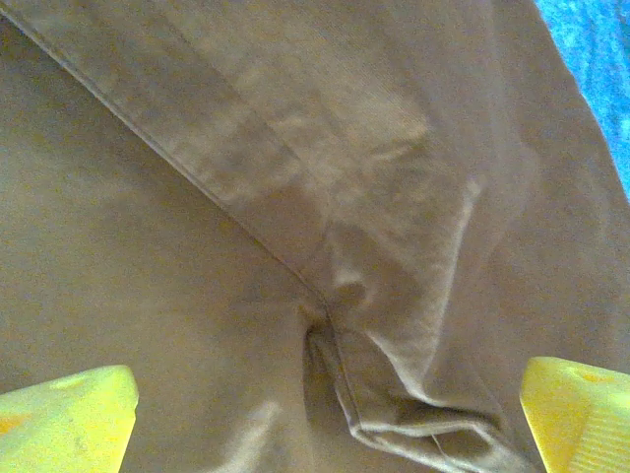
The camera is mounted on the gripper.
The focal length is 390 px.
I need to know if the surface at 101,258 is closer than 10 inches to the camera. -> Yes
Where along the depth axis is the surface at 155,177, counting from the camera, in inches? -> Around 5.9 inches
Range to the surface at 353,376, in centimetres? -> Around 17.2 centimetres
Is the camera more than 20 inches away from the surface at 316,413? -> No
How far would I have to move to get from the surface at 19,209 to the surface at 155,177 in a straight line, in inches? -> Around 1.8 inches
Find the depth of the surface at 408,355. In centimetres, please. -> Around 16.8 centimetres
